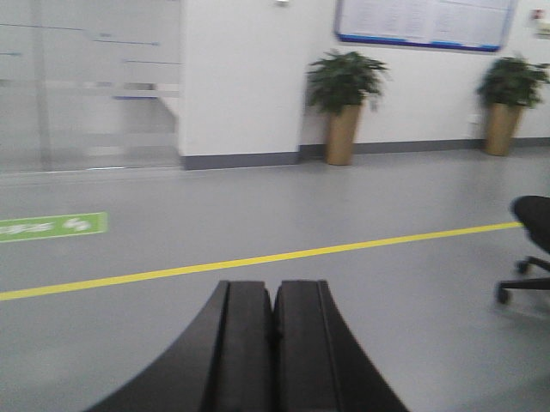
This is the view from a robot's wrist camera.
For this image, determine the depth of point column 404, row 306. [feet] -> 5.7 feet
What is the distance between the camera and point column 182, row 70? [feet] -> 9.7 feet
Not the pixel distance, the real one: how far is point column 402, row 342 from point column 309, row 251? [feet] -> 2.3 feet
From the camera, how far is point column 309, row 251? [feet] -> 6.9 feet
